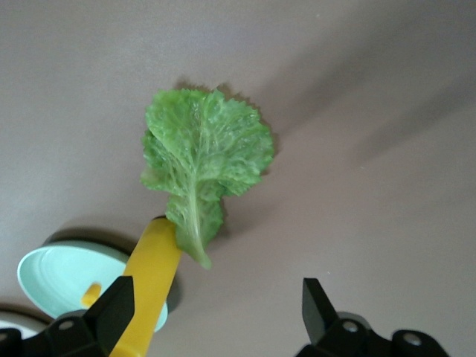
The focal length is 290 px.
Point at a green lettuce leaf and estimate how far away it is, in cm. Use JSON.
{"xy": [209, 150], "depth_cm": 24.8}
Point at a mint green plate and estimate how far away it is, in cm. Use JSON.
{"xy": [56, 273], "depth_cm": 39.2}
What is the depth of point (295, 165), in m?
0.265
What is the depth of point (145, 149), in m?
0.269
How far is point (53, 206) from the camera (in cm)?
32.8
